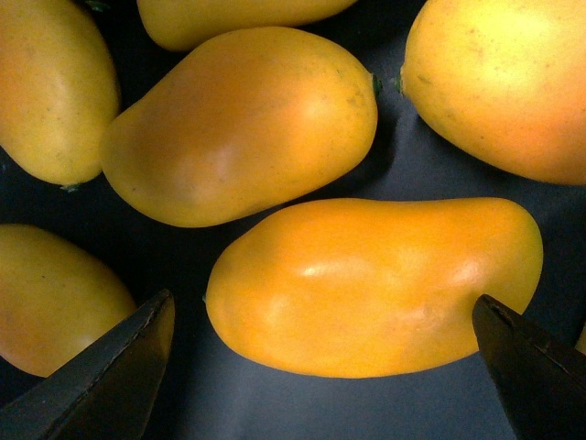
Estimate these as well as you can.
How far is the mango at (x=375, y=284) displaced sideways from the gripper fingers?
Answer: Right: 0.6 inches
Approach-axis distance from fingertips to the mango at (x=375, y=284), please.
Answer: 0.3 inches
